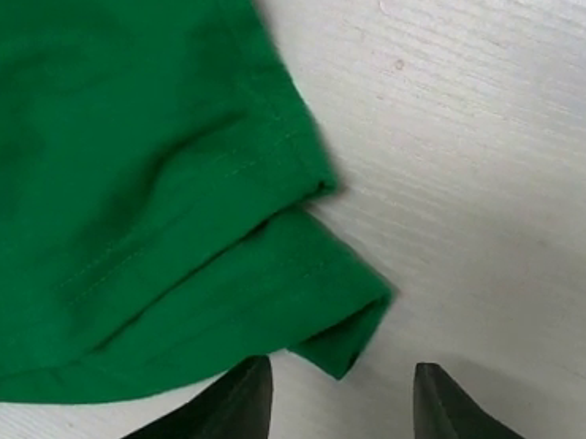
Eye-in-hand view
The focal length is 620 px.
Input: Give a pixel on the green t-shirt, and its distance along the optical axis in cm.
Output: (65, 159), 17.2 centimetres
